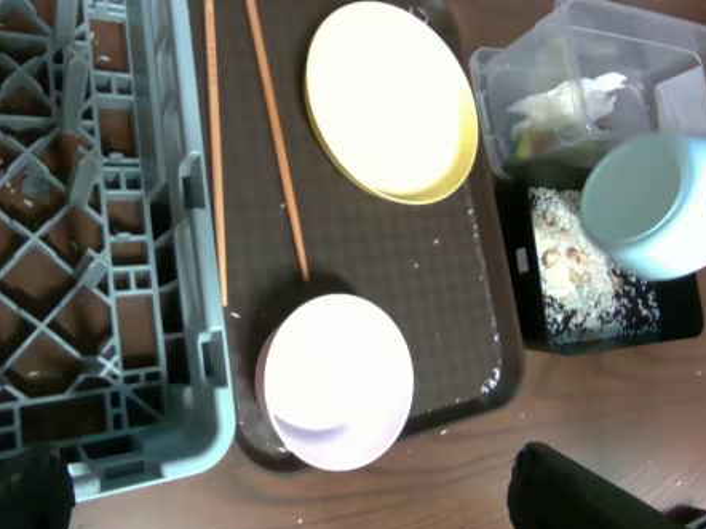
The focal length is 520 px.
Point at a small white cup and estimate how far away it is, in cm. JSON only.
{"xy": [650, 221], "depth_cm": 37.9}
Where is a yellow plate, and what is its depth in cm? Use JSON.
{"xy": [387, 90], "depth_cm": 46.9}
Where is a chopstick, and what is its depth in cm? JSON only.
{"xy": [270, 101], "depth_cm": 41.3}
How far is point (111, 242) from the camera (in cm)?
33.5
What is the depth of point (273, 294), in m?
0.393
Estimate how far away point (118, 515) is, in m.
0.330
